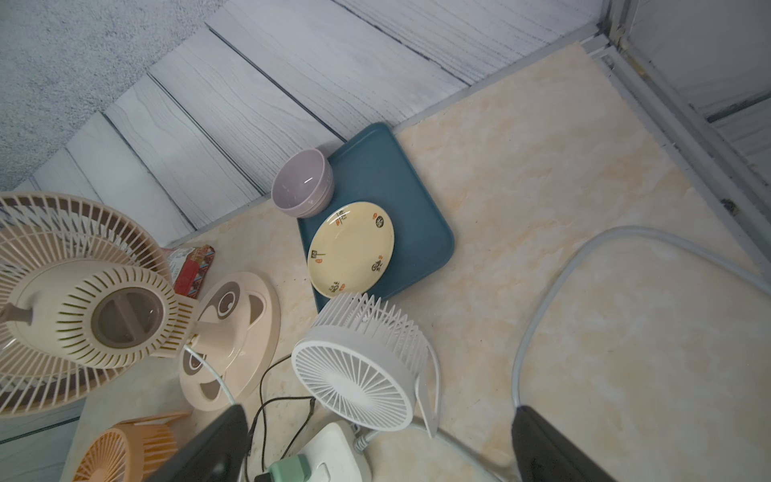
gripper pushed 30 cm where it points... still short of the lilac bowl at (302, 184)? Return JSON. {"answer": true}
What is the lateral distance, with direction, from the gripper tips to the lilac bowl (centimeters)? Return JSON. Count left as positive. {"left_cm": 14.7}
